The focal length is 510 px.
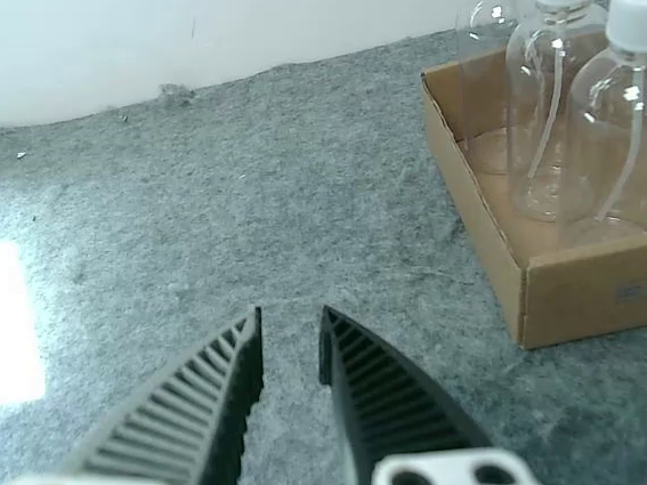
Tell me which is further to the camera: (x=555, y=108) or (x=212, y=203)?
(x=212, y=203)

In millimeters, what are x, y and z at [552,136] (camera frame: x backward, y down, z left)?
(-257, -53, -114)

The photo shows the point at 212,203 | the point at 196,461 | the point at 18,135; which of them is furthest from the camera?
the point at 18,135

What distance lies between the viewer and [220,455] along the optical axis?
3.37 inches

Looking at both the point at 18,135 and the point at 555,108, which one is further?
the point at 18,135

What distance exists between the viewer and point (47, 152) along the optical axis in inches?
22.21

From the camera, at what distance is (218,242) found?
0.366 meters

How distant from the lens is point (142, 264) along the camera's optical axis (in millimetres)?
374

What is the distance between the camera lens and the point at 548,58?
0.225 meters

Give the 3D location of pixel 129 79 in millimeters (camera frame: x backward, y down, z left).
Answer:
(-567, -181, 215)

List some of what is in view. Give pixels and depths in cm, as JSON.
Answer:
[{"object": "wall", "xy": [183, 15], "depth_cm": 50.5}]

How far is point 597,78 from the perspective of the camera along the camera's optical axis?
0.193 m

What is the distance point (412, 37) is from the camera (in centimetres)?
49.9

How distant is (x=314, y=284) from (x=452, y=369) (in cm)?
9.8

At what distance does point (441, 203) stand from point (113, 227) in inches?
10.37

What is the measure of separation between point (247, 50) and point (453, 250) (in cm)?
34.1

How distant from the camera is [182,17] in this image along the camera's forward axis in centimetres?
50.7

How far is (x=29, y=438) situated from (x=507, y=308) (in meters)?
0.269
